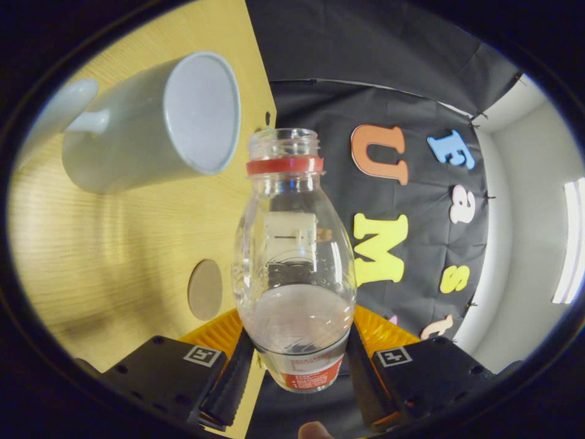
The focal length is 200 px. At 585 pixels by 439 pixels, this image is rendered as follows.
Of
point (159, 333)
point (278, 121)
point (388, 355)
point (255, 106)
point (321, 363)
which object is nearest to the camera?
point (388, 355)

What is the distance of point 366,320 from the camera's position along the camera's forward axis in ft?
0.341

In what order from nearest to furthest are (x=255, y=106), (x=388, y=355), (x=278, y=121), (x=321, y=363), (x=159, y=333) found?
(x=388, y=355), (x=321, y=363), (x=159, y=333), (x=255, y=106), (x=278, y=121)

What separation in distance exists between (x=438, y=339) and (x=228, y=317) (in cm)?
12.7

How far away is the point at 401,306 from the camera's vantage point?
2.728 ft

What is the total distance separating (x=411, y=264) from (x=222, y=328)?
3.246 feet

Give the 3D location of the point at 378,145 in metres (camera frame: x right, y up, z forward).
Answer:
(0.411, 0.415, 0.842)

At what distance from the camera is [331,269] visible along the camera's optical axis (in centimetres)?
8.6

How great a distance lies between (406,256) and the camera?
83.9 centimetres

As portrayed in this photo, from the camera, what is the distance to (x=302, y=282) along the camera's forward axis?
83mm

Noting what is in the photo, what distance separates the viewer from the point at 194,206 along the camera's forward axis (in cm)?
31.4

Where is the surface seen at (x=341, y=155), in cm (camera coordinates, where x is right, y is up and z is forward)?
(21.2, 32.5, 81.8)

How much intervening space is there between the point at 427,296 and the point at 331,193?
85.2 centimetres

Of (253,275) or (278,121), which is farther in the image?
(278,121)

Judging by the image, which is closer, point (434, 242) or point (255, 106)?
point (255, 106)

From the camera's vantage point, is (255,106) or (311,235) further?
(255,106)

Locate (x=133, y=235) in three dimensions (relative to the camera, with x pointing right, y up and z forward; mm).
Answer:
(-186, -19, 177)

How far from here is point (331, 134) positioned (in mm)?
814

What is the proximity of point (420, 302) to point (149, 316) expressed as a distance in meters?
1.181

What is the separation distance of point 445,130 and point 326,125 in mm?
856

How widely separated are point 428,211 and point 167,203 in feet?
3.510

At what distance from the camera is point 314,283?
84mm

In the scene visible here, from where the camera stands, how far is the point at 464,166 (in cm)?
88.7
